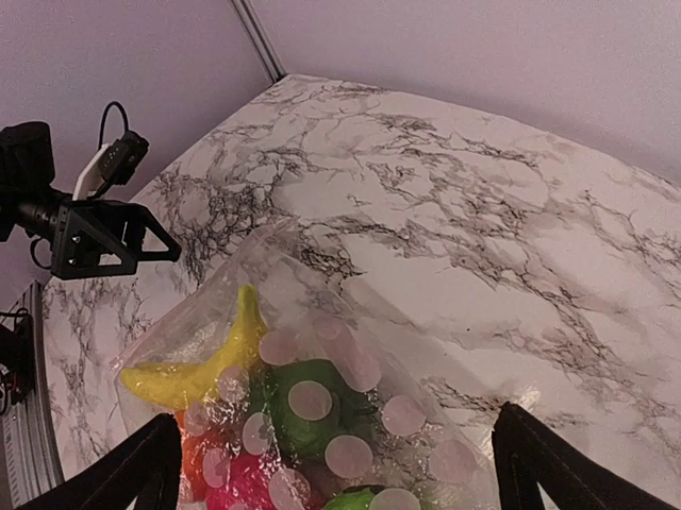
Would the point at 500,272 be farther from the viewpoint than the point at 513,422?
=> yep
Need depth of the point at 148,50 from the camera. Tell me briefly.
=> The camera sees the point at 148,50 at a depth of 59.9 centimetres.
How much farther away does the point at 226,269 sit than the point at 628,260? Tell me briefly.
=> In this image, the point at 226,269 is behind the point at 628,260 by roughly 16.1 centimetres.
